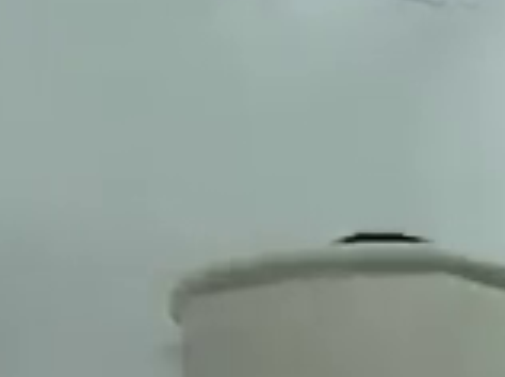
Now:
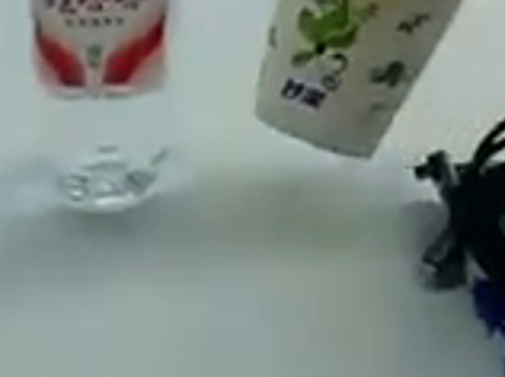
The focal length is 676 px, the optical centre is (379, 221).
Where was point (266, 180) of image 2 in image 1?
[8, 284]
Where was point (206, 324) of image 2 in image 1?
out of view
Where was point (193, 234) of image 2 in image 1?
out of view
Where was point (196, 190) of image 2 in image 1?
out of view
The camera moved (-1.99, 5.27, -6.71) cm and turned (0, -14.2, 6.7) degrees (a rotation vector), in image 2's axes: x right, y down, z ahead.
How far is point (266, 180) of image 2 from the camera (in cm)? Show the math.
In image 1: (8, 284)
Lens distortion: too large to triangulate
Depth ≈ 29.8 cm
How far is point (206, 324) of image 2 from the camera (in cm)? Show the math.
In image 1: out of view, so can't triangulate
Depth ≈ 23.5 cm
